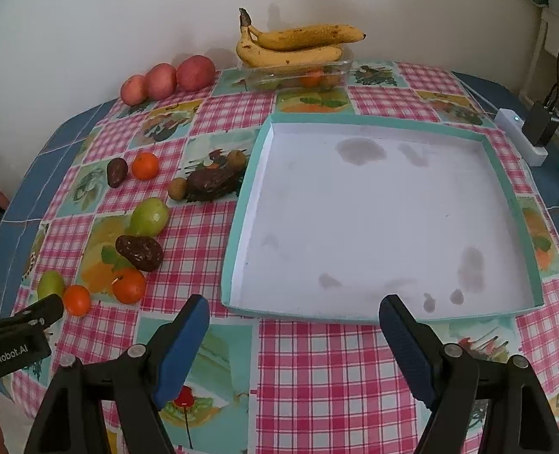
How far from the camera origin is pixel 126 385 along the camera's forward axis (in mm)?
54

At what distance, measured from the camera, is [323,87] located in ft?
1.239

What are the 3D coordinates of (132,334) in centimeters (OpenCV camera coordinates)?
(-14.1, 10.1, 20.5)

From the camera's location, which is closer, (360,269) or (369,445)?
(369,445)

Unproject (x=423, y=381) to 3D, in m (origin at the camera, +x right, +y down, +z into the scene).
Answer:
(0.044, 0.048, 0.062)

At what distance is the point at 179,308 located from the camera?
0.217 metres

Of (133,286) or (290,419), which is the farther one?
(133,286)

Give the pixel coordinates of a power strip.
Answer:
[520, 137]

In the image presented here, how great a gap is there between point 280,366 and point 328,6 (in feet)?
1.878

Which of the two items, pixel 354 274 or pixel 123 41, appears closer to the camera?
pixel 354 274

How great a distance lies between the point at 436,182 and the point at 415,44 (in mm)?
383

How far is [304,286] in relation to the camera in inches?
8.38

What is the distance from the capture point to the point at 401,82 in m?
0.385

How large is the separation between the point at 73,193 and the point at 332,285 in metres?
0.431

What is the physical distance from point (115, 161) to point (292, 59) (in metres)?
0.299

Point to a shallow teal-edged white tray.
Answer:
(378, 316)

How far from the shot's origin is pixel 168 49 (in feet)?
1.455

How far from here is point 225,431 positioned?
0.500ft

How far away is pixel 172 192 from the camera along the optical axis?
0.893 ft
